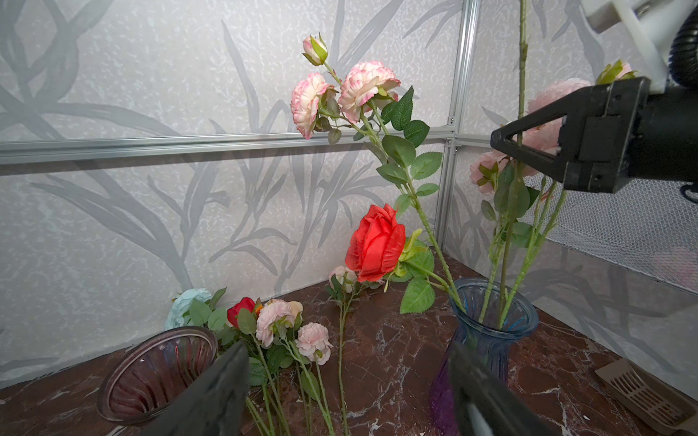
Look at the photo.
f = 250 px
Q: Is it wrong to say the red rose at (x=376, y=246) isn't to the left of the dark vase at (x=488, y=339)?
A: Yes.
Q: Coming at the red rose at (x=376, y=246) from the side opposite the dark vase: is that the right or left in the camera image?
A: Left.
